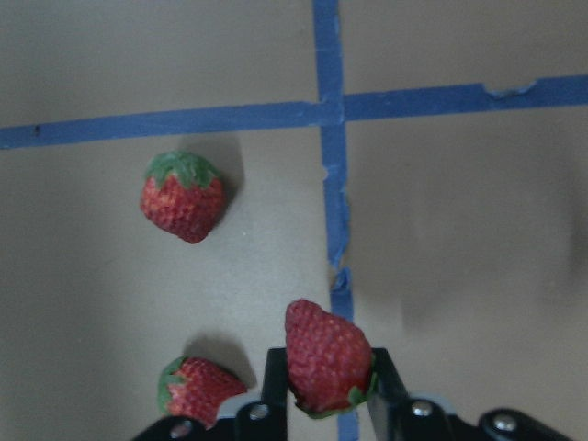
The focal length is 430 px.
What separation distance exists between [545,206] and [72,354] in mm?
223

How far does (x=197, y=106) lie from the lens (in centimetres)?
17.0

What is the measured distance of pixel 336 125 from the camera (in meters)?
0.16

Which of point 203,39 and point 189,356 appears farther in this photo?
point 189,356

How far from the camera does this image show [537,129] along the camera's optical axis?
14.3 cm

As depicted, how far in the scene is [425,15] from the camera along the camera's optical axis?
144 millimetres

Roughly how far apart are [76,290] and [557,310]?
0.679ft

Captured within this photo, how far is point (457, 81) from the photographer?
0.478 ft

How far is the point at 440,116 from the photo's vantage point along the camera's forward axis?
150 millimetres

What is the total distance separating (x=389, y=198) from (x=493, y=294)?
5.3cm

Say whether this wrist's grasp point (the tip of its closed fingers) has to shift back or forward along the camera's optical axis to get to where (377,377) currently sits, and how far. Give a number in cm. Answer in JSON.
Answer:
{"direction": "back", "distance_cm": 2.4}

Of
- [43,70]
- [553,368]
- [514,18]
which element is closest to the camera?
[514,18]

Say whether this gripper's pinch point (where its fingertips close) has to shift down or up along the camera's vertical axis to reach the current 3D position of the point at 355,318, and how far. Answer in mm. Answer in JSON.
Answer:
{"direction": "up", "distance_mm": 19}

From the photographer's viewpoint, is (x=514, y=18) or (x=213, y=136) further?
(x=213, y=136)

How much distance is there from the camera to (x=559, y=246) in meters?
0.15

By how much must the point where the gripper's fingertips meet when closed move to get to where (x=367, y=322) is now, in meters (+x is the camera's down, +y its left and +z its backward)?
(-0.017, -0.017, -0.013)

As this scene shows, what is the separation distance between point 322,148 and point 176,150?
6.1 centimetres

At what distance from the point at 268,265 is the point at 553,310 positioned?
109 mm

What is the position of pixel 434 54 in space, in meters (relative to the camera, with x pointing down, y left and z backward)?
(-0.057, -0.047, -0.146)

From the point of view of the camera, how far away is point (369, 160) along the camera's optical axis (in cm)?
15.9

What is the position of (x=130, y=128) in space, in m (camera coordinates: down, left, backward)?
(-0.040, 0.069, -0.179)

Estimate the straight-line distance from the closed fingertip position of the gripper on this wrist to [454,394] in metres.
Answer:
0.05

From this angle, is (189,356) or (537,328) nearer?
(537,328)

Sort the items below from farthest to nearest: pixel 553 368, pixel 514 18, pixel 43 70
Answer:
1. pixel 43 70
2. pixel 553 368
3. pixel 514 18

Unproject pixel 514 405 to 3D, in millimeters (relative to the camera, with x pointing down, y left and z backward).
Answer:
(72, -86, -167)

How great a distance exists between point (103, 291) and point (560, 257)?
0.19m

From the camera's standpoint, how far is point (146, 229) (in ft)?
0.62
